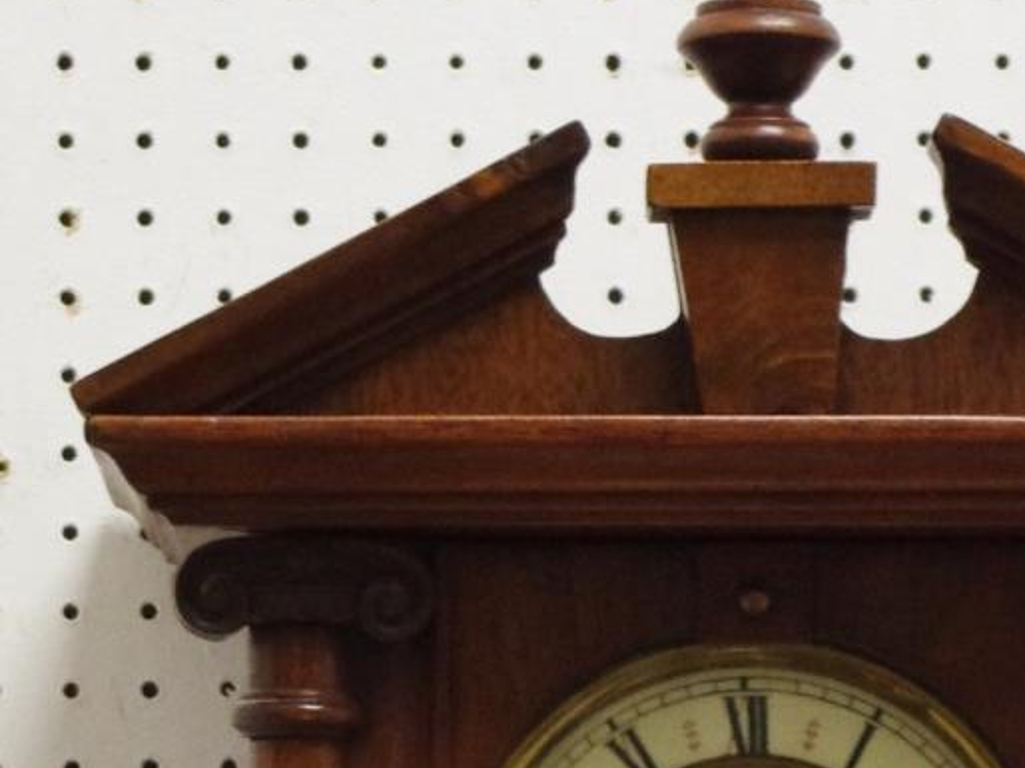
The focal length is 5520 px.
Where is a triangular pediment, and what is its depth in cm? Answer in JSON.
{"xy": [393, 314], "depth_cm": 146.5}
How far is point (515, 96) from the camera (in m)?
1.63
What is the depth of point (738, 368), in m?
1.46
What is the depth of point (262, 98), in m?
1.63
